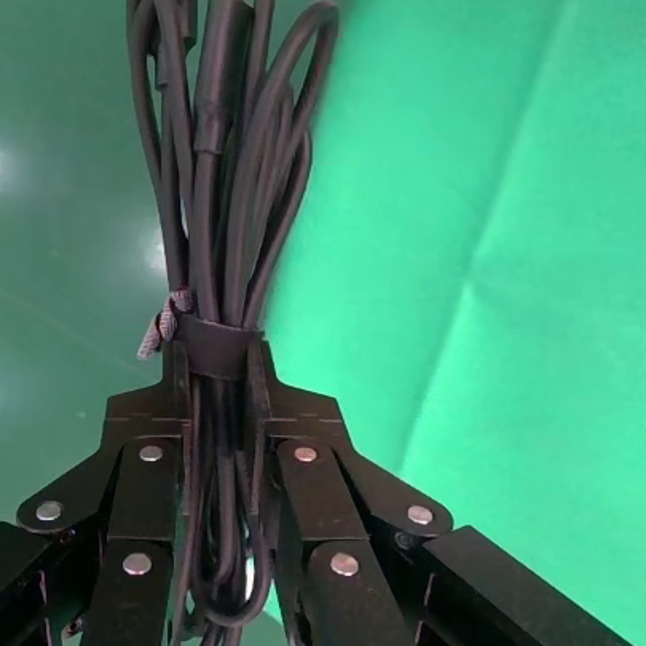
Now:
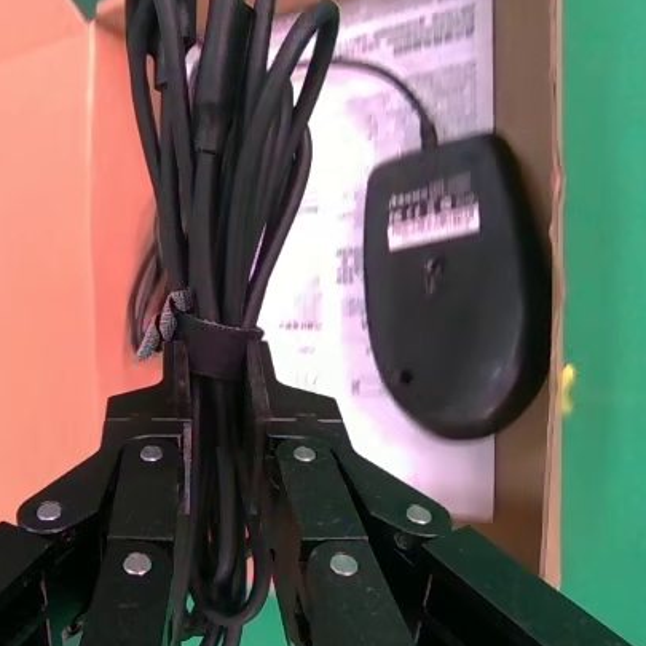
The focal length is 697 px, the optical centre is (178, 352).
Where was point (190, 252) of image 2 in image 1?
on the gripper
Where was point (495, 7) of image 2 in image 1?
out of view
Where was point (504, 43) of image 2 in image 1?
out of view
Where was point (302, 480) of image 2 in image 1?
on the gripper
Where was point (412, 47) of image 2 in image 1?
out of view
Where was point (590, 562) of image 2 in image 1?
out of view
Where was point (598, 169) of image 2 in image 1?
out of view
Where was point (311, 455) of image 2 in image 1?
on the gripper
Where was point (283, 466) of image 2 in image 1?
on the gripper
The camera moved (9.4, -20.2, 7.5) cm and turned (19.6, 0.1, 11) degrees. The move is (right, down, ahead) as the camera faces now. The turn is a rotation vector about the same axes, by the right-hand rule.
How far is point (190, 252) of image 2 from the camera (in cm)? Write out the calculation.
In image 1: it moves with the camera, so can't triangulate
Estimated depth ~ 15.3 cm
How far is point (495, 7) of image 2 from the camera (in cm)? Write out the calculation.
In image 1: out of view, so can't triangulate
Estimated depth ~ 23.5 cm
